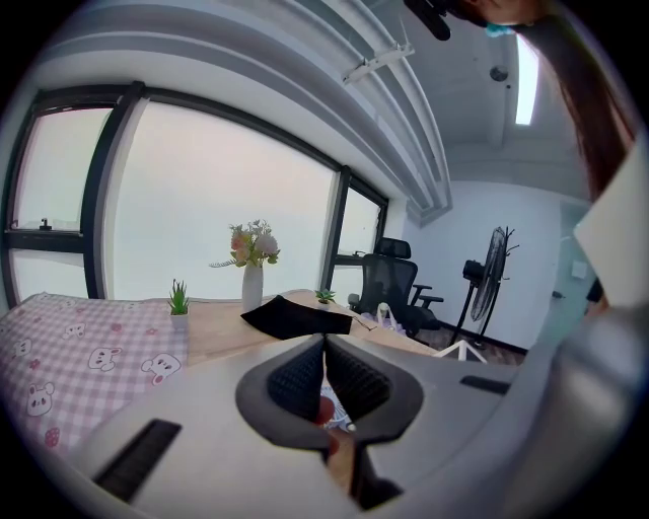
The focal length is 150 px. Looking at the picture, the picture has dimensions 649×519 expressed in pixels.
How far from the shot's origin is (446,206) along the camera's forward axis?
6.857ft

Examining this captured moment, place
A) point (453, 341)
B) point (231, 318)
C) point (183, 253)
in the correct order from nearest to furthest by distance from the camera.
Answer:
1. point (231, 318)
2. point (183, 253)
3. point (453, 341)

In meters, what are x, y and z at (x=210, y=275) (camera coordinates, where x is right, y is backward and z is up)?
(-0.731, -0.844, -0.100)

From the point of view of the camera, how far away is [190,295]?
0.769 metres

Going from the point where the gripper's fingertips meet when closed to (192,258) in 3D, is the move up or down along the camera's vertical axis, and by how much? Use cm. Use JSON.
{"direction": "up", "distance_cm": 5.7}

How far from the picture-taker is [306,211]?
125.4 centimetres

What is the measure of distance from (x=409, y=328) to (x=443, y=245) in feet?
6.077

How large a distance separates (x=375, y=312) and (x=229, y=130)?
182.4cm

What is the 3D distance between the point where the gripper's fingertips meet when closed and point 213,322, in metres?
0.487

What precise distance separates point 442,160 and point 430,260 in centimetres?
175.0

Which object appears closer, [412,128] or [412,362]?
[412,362]

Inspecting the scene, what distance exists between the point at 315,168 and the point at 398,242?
101.2 cm

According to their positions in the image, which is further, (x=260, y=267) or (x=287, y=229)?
(x=287, y=229)

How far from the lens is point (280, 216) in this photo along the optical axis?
3.630ft

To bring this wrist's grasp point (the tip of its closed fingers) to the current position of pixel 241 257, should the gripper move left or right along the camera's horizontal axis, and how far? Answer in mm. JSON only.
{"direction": "left", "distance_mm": 246}

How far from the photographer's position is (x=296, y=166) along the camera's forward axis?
3.607 ft

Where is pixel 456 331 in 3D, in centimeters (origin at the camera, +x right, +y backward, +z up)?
(121.1, -106.2, -66.5)

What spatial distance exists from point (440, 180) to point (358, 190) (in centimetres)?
109.3

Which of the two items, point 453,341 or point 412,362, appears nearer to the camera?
point 412,362

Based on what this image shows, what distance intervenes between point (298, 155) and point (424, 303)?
1705 mm

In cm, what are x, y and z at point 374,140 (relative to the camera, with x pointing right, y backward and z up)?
(44.5, -111.9, 106.2)

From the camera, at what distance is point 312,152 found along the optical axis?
1.080 m

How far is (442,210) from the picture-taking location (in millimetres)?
2213

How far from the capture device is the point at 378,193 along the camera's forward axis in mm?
1781

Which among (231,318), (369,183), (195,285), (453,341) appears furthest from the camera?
(369,183)

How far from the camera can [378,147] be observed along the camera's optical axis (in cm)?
119.9

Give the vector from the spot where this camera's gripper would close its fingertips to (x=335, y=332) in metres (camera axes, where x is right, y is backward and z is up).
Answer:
(0.027, -0.366, -0.190)
